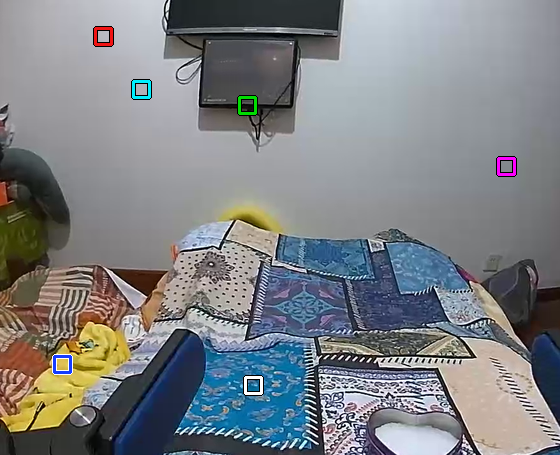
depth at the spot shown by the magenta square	1.6 m.
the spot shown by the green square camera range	1.5 m.
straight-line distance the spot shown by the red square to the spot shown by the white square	1.7 m.
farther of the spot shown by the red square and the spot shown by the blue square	The spot shown by the red square.
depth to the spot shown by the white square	0.5 m.
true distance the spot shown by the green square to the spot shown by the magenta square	1.2 m.
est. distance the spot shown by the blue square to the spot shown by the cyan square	1.3 m.
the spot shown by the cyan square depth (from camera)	1.6 m.
